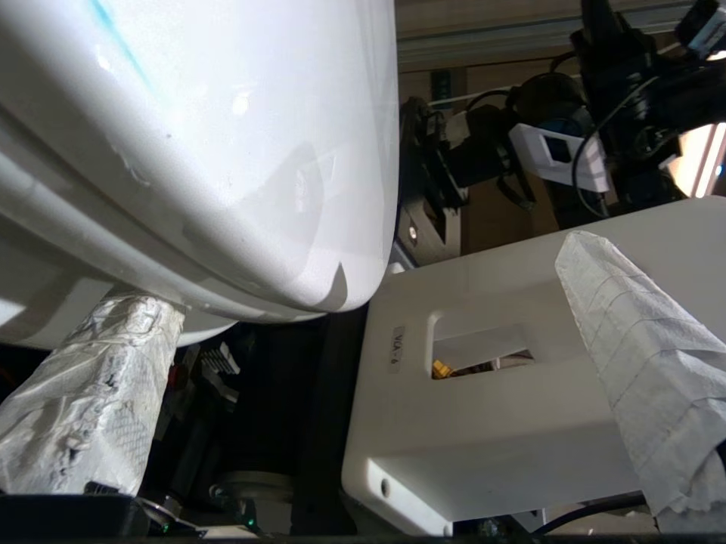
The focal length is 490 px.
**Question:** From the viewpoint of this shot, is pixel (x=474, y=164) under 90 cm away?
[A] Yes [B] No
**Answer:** [A] Yes

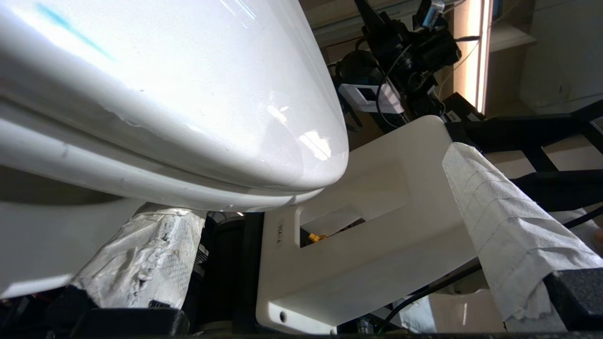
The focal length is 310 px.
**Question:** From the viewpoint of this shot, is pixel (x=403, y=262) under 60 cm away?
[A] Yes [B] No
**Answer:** [A] Yes

